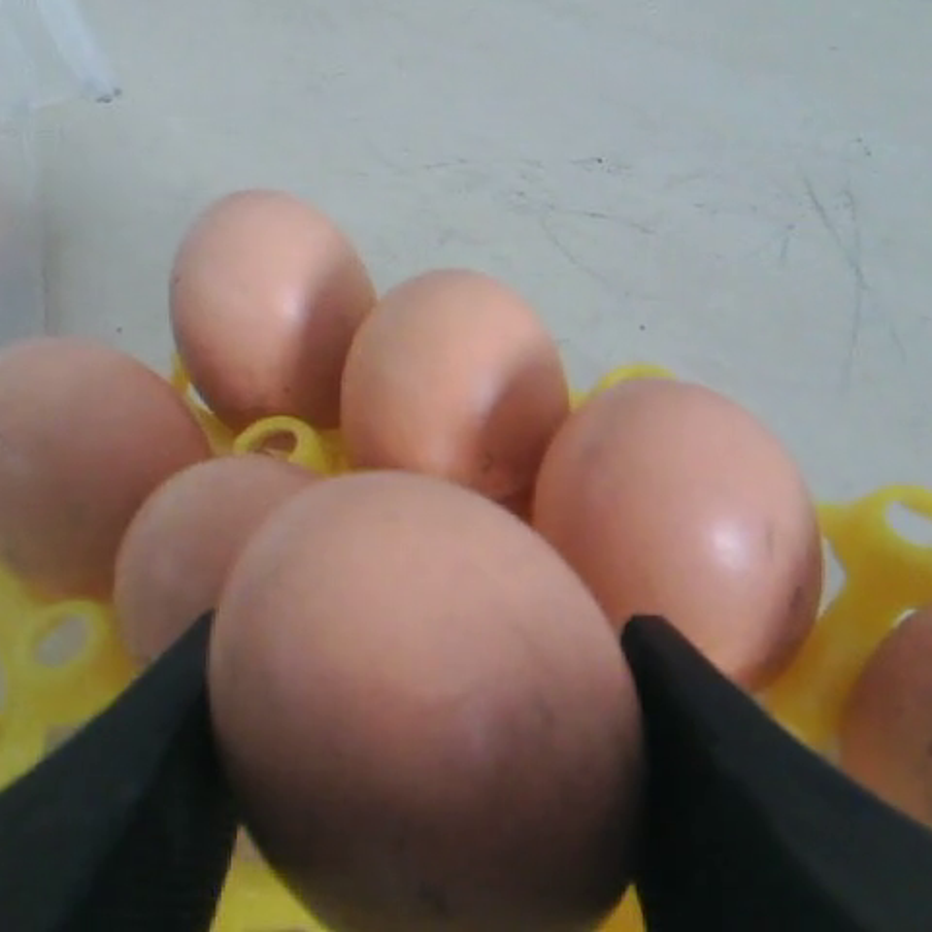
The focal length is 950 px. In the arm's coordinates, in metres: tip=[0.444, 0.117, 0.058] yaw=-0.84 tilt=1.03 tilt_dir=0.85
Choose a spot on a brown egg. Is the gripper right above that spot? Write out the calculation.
Brown egg: at (422, 698)
Going straight down, the gripper lands at: (435, 681)
Gap right in the image ≈ 0.005 m
Gap up in the image ≈ -0.018 m
Image right, in the arm's axes = (cos(yaw), sin(yaw)) = (cos(-0.84), sin(-0.84)) = (0.667, -0.745)
Image up, in the arm's axes = (-sin(yaw), cos(yaw)) = (0.745, 0.667)
Move = gap right · image right + gap up · image up = 0.005 · (0.667, -0.745) + (-0.018) · (0.745, 0.667) = (-0.010, -0.016) m
Target = tip + move = (0.444, 0.117) + (-0.010, -0.016) = (0.434, 0.101) m
Length of the move = √((-0.010)² + (-0.016)²) = 0.019 m
Lined up (within 0.02 m)? 0.019 < 0.02, so yes
